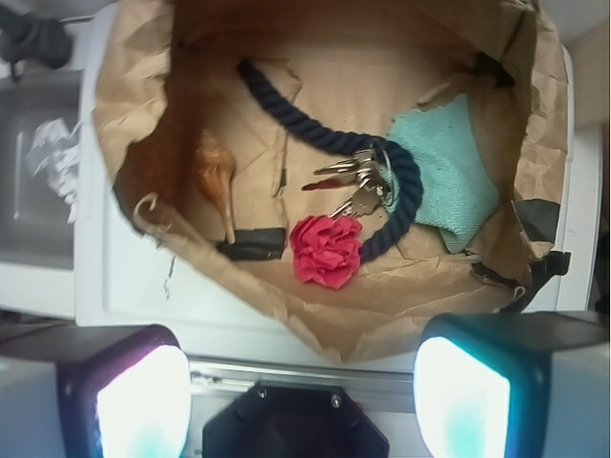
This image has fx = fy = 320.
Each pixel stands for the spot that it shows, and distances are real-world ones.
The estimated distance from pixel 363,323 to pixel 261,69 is 8 in.
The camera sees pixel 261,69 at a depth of 10 in.
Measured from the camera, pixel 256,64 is 9 in away.
